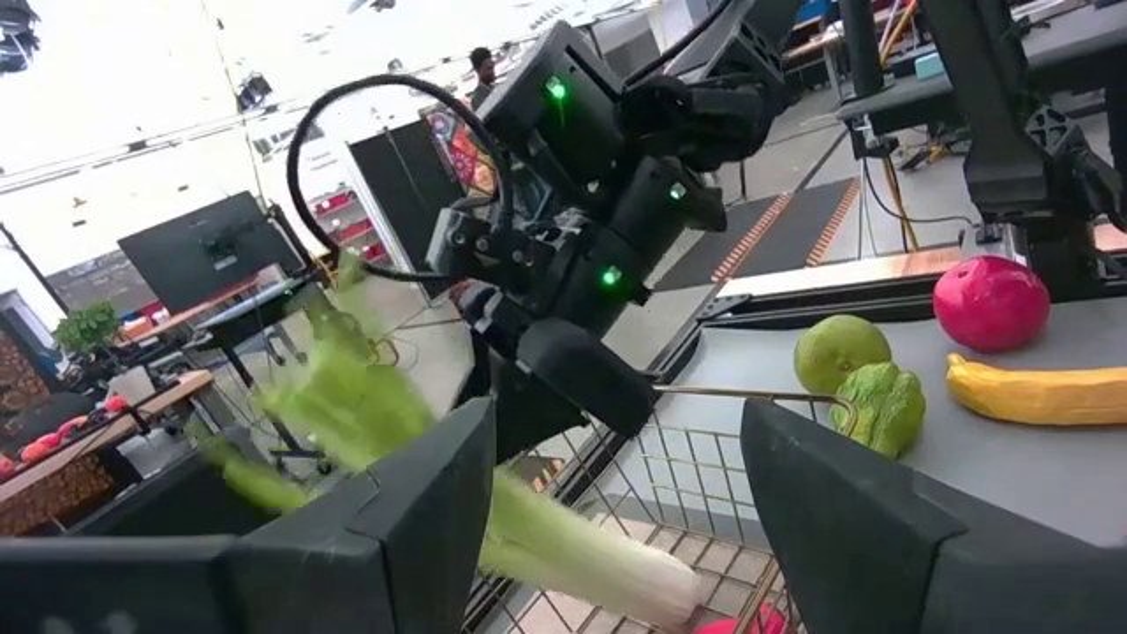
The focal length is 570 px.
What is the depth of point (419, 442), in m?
0.08
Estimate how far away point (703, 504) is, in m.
0.48
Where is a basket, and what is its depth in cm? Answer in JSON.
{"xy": [666, 495], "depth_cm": 50.9}
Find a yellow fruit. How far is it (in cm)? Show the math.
Pixel: (1034, 397)
Edge pixels: (1034, 424), (1038, 371)
Apparent span = sqrt((1038 - 1034)**2 + (424 - 371)**2) = 53 px
True span ~ 3.7 cm
Distance = focal length * true span / apparent span = 570 * 3.7 / 53 = 39.8 cm
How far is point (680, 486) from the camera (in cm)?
51.1
